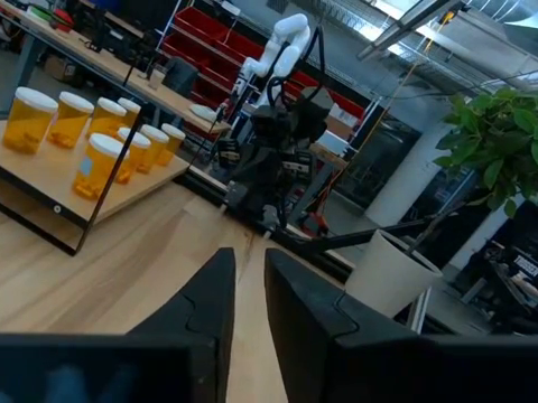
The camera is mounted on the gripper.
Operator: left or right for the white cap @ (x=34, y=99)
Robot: left
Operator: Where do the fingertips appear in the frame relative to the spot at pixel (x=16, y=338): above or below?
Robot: above
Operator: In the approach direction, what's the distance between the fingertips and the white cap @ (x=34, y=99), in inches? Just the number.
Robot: 12.4
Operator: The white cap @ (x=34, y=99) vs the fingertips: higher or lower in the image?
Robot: higher
